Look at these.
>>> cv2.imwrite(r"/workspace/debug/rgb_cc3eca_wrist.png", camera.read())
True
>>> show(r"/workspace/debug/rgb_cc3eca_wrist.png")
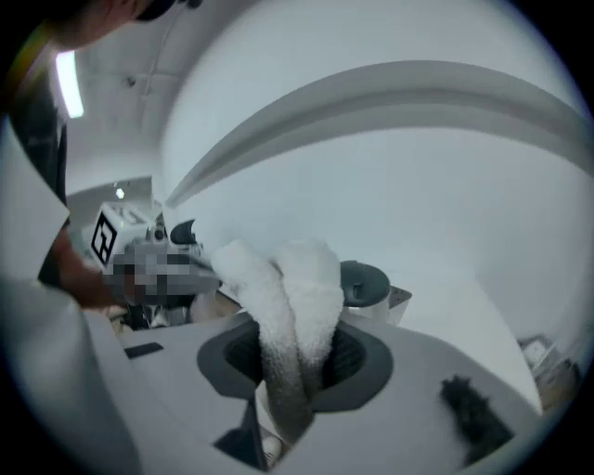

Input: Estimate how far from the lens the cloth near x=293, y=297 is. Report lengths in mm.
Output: About 76 millimetres
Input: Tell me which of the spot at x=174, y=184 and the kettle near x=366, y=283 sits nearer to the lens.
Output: The kettle near x=366, y=283
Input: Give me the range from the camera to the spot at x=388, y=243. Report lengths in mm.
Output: About 472 millimetres
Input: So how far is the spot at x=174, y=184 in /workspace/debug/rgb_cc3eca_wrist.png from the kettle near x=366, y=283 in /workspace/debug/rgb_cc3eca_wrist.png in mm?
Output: About 2161 millimetres
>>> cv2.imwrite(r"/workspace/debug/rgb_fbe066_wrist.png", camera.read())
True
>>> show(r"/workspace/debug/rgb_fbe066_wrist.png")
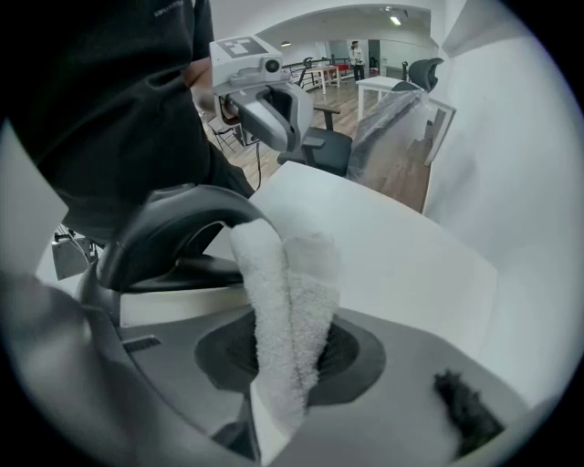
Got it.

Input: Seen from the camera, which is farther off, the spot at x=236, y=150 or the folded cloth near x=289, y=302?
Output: The spot at x=236, y=150
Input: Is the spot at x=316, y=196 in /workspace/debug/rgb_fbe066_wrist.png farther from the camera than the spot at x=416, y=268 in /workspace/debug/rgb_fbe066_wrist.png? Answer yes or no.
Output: Yes
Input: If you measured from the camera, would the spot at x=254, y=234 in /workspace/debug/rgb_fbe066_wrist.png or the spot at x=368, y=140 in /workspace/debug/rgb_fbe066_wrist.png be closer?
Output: The spot at x=254, y=234 in /workspace/debug/rgb_fbe066_wrist.png
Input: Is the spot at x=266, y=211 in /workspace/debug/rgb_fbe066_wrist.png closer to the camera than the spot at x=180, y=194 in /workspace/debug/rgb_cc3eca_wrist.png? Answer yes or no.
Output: Yes
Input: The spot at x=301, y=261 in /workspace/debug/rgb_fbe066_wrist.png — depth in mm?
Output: About 82 millimetres
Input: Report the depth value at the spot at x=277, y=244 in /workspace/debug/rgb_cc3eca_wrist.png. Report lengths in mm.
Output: About 806 millimetres
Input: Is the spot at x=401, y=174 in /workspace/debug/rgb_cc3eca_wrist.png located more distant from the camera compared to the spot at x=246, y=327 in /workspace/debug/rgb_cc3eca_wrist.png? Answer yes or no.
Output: Yes
